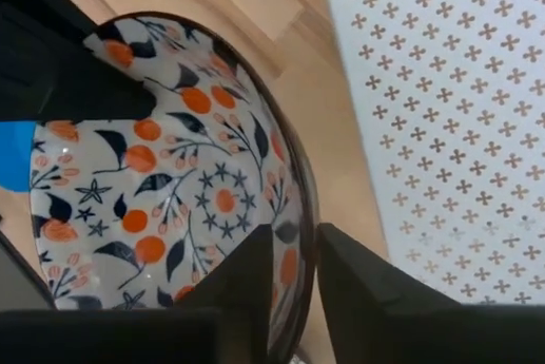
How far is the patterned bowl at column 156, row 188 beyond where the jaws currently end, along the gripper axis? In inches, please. 1.9 in.
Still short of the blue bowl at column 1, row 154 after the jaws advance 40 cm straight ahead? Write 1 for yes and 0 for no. 0
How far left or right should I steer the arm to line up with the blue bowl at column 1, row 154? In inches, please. 12.8 in to the left.
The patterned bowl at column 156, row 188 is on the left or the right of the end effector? Left.
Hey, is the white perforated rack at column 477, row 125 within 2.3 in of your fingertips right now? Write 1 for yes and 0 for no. 0
